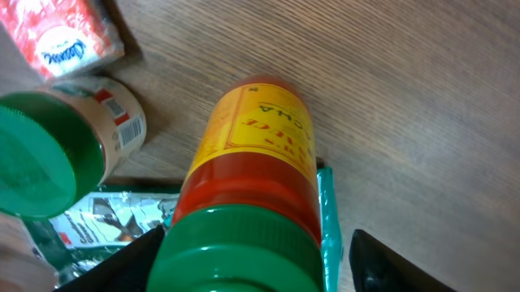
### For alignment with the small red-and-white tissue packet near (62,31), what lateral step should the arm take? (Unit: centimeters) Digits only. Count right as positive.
-11.8

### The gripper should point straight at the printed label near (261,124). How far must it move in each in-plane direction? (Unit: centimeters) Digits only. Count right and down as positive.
(+0.2, -3.4)

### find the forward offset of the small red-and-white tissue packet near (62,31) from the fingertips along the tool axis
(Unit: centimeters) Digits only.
9.8

